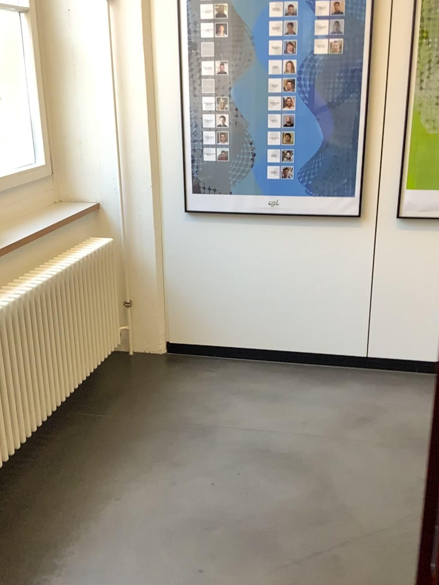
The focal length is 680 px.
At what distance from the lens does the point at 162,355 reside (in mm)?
3891

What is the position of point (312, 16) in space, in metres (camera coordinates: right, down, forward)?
(0.43, -1.28, 3.20)

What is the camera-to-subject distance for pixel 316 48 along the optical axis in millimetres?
3236

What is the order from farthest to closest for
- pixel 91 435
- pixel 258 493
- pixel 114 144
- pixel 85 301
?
pixel 114 144 > pixel 85 301 > pixel 91 435 > pixel 258 493

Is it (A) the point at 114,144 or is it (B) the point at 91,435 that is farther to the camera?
(A) the point at 114,144

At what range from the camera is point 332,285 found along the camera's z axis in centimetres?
360

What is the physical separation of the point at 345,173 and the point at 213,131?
0.69 m

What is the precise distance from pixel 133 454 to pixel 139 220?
135 cm

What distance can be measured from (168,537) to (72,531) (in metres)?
0.35

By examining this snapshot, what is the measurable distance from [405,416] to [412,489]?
2.01ft

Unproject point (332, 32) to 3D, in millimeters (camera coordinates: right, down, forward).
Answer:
(524, -1211, 3205)

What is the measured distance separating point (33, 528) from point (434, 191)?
2355 millimetres

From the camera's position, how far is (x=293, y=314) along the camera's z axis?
12.1 ft

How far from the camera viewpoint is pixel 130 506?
100 inches

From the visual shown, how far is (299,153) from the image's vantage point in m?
3.41

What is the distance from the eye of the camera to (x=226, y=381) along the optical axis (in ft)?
11.8

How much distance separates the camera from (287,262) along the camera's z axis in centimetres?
362

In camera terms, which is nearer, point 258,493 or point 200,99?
point 258,493

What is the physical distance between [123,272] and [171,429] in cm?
106

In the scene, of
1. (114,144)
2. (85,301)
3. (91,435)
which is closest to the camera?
(91,435)

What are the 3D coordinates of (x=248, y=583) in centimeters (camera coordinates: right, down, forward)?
(9, 93, 215)

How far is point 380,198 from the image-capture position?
341cm
